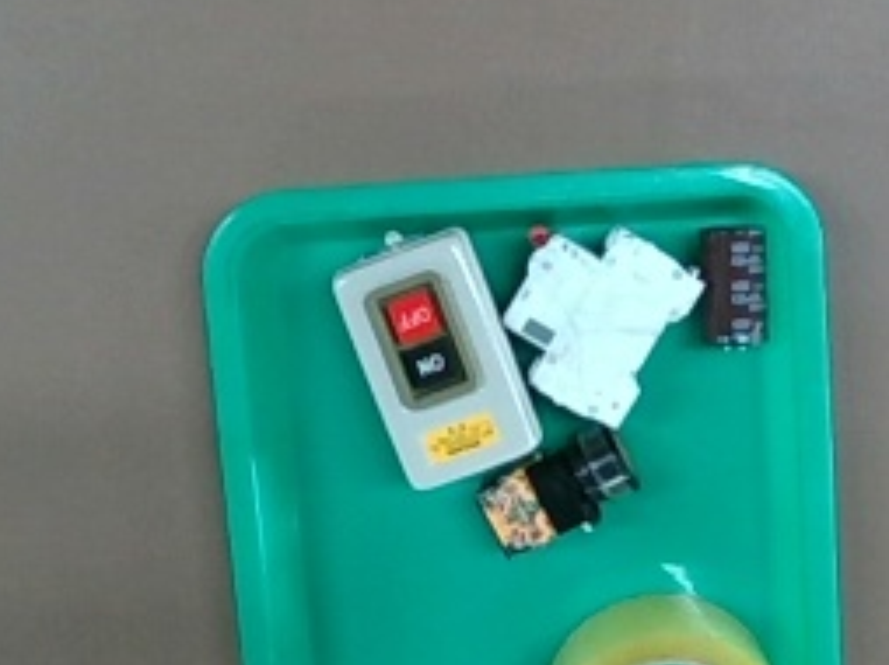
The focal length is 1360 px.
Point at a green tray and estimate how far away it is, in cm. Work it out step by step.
Pixel: (397, 642)
Endpoints: (237, 563), (834, 522)
Size in the image = √((834 − 237)² + (563 − 522)²) = 598 px
Actual size ≈ 26.3 cm
Depth = focal length × actual size ÷ size in the image = 1360 × 26.3 ÷ 598 = 59.8 cm
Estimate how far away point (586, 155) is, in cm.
59.5
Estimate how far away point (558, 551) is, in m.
0.621
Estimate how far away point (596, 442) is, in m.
0.591
